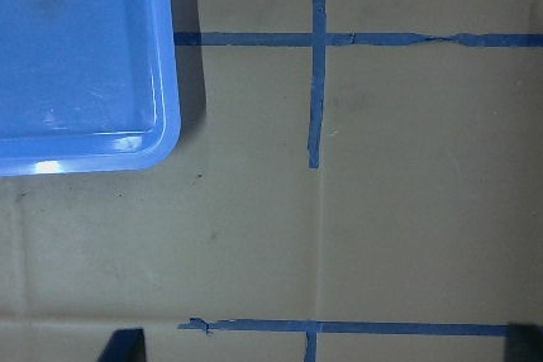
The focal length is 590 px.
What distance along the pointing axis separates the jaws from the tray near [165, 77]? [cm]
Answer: 28.0 cm
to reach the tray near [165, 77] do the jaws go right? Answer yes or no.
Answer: no
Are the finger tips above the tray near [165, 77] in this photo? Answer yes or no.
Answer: no
